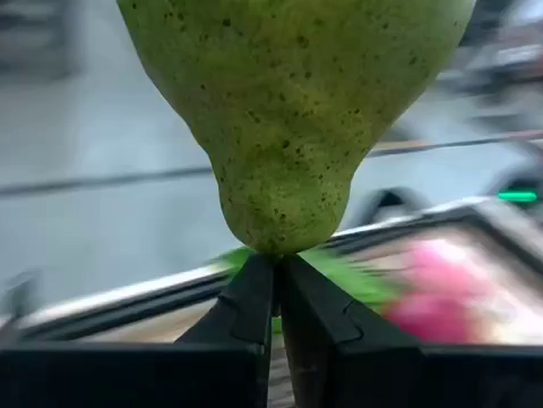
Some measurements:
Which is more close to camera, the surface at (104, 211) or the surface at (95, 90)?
The surface at (104, 211)
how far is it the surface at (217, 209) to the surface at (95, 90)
About 4.6 ft
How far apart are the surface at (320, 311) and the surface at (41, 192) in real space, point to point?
About 6.5 ft
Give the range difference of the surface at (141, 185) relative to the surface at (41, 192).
About 0.8 ft
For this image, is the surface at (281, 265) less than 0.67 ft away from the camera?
Yes
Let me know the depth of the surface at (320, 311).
About 0.2 ft
